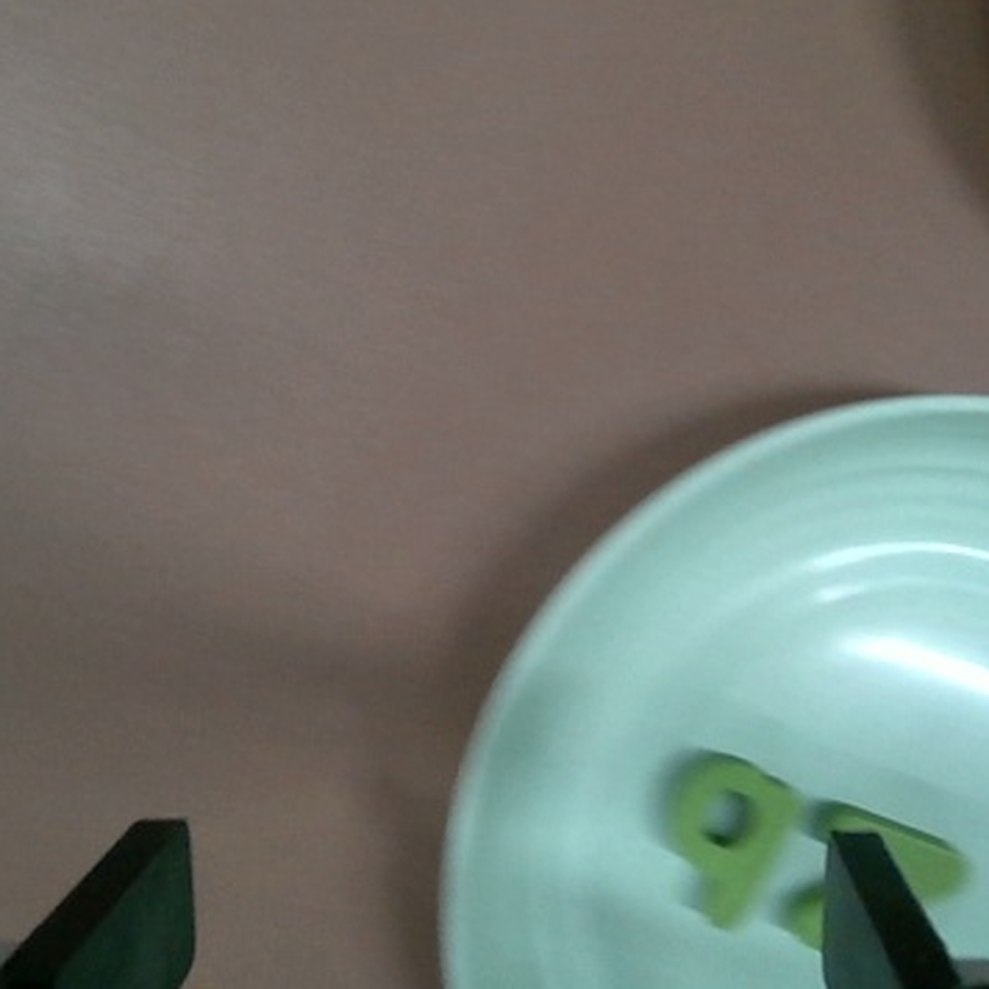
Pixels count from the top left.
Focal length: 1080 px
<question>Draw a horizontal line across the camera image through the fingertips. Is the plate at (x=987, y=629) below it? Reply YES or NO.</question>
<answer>NO</answer>
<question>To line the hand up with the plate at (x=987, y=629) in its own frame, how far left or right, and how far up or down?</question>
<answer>right: 9.9 centimetres, up: 2.3 centimetres</answer>
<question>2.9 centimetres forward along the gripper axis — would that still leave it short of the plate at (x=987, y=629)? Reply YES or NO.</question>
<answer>YES</answer>
